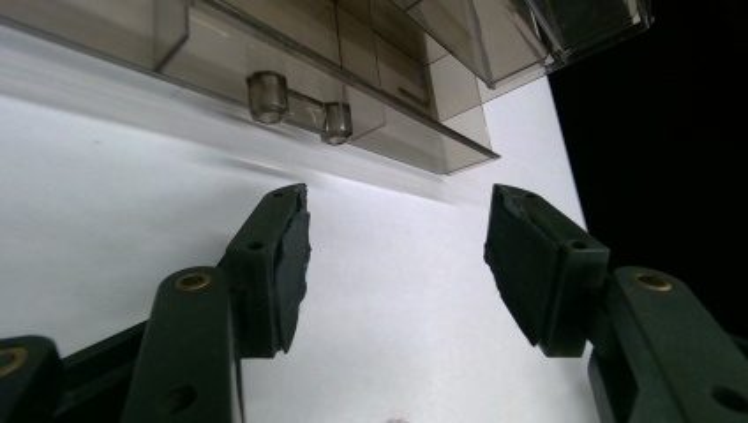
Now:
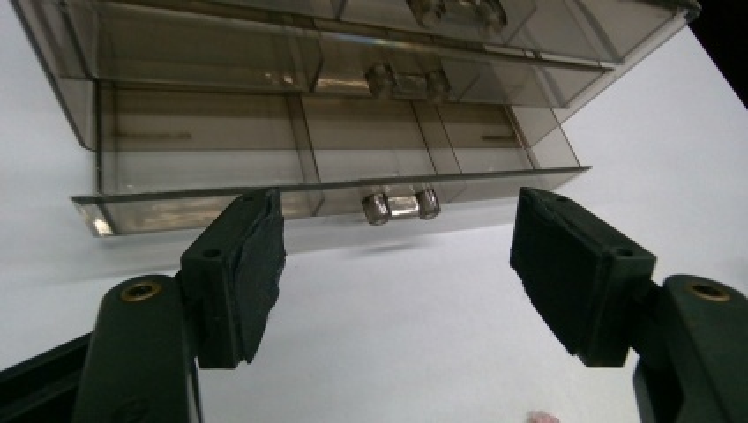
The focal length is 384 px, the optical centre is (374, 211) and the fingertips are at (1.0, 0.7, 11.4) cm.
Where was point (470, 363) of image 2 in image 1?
[335, 352]
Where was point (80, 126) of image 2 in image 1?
out of view
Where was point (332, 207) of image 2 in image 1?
[192, 75]
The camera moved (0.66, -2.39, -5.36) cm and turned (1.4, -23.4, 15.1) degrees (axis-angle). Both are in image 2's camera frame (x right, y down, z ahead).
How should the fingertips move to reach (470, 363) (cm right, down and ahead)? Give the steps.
Same point in image 1: (335, 352)
Lens distortion: small
Corrected for the turn = (335, 352) rotated by (-1.4, 23.4, -15.1) degrees = (538, 356)
Disparity in x = 538 - 470 = 68 px
Pixels from centre = 538 - 374 = 164 px
Depth = (focal length · move right - pixels from centre · move ahead) / disparity = (384 · 0.66 - 164 · (-5.36)) / 68 = (253.44 - (-879.04)) / 68 = 1132.48 / 68 = 16.7 cm
Right of the camera = (x - centre x) · depth / focal length = (470 - 374) · 16.7 / 384 = 4.2 cm
Down from the camera = (y - centre y) · depth / focal length = (363 - 211) · 16.7 / 384 = 6.6 cm
From the fingertips = (right, down, depth) - fingertips = (4.2, 6.6, 16.7) - (1.0, 0.7, 11.4) = (3.2, 5.9, 5.3) cm
Between the fingers? no
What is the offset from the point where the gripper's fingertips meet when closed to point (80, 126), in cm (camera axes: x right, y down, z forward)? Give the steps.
Same point in image 1: out of view, so can't triangulate
Depth by eye ≈ 13.2 cm
Right of the camera = (x - centre x) · depth / focal length = (80 - 374) · 13.2 / 384 = -10.1 cm
Down from the camera = (y - centre y) · depth / focal length = (126 - 211) · 13.2 / 384 = -2.9 cm
From the fingertips = (right, down, depth) - fingertips = (-10.1, -2.9, 13.2) - (1.0, 0.7, 11.4) = (-11.1, -3.6, 1.8) cm
Between the fingers? no
